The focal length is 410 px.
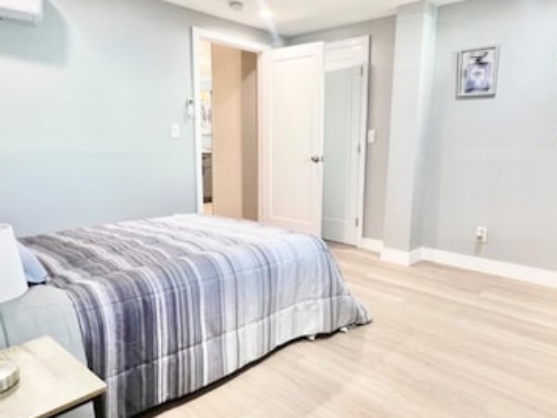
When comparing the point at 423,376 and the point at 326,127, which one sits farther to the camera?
the point at 326,127

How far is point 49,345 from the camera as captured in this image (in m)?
1.28

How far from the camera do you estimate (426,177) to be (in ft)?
12.1

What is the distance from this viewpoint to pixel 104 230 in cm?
258

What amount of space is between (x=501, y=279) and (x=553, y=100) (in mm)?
1473

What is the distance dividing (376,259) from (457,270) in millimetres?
751

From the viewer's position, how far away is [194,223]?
2.72 metres

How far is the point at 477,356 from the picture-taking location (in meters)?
2.10

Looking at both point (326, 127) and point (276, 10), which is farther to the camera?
point (326, 127)

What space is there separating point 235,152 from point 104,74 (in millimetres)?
2041

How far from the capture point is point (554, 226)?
299 cm

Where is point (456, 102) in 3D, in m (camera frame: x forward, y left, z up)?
(3.44, -1.59, 0.95)

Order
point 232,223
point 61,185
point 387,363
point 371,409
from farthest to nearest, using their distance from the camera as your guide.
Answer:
point 61,185 → point 232,223 → point 387,363 → point 371,409

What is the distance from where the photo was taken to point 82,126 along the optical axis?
3272 mm

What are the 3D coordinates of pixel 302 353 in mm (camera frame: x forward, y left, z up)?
(2199, -144, -773)

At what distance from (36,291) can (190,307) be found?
1.83 ft

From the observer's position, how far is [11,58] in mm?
2910

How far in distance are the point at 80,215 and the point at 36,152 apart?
556 millimetres

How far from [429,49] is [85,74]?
2840mm

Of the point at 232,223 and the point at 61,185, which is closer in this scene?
the point at 232,223

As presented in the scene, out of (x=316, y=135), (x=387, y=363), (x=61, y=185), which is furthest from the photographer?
(x=316, y=135)

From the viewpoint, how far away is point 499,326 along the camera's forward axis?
7.94ft

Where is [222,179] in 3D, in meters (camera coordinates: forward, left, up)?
(5.32, 0.68, 0.39)
